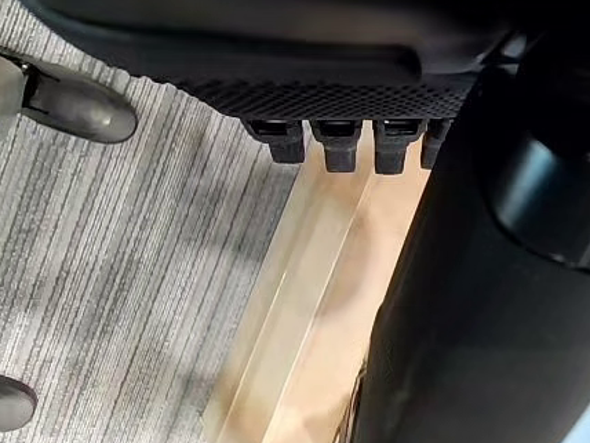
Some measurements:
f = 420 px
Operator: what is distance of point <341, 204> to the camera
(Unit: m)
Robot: Depth: 0.516m.
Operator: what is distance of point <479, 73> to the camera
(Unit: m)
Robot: Depth: 0.060m.
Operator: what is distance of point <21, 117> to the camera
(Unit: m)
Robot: Depth: 0.510m.
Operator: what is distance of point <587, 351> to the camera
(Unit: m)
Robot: Depth: 0.060m.
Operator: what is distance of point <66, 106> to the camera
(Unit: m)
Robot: Depth: 0.512m.
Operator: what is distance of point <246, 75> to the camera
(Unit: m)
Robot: Depth: 0.069m.
